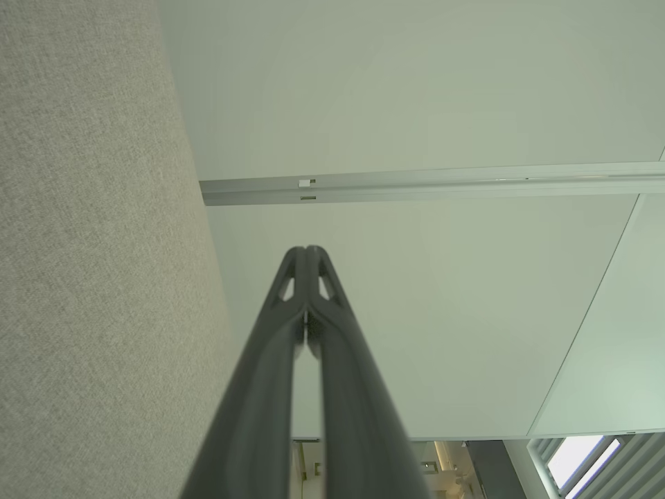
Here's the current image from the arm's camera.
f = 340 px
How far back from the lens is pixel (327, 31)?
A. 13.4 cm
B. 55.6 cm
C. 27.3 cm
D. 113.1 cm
B
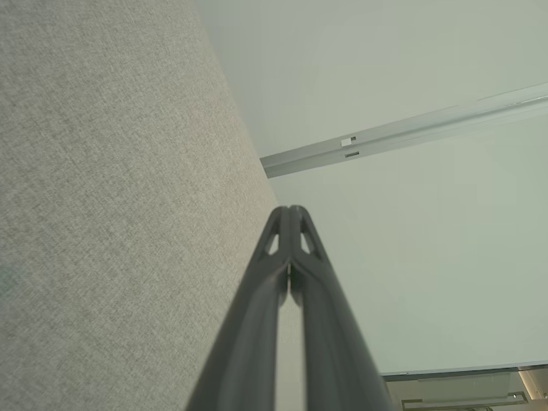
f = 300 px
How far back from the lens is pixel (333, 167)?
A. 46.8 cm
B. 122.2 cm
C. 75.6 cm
C
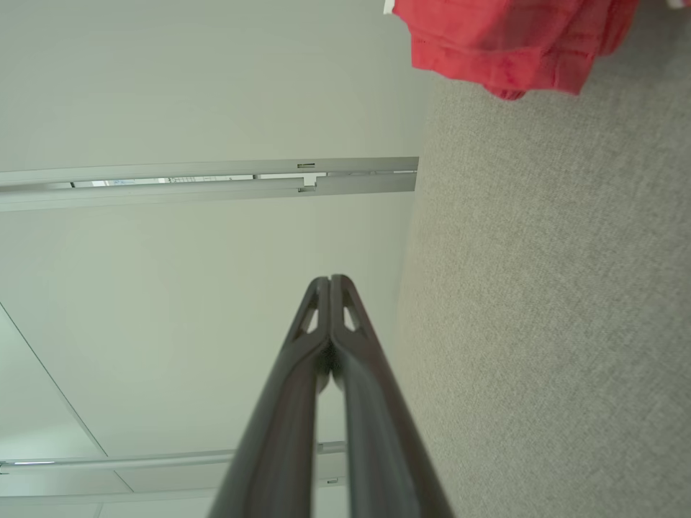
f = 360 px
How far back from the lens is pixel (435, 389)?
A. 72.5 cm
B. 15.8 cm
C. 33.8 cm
C
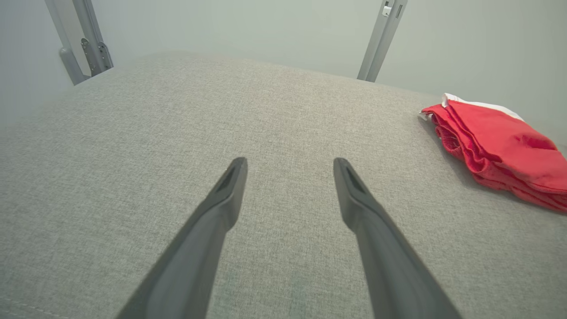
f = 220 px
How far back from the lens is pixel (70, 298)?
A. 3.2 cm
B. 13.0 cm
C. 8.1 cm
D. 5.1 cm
B
